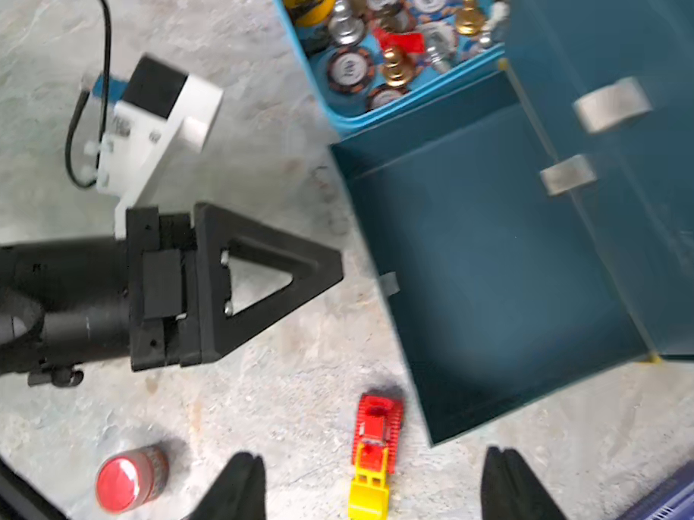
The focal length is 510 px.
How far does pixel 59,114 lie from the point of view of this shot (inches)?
17.8 in

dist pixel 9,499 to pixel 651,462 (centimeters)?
44.1 cm

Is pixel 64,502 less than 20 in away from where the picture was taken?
Yes

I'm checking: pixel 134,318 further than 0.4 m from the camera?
No

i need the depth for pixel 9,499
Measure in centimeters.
40.0 cm

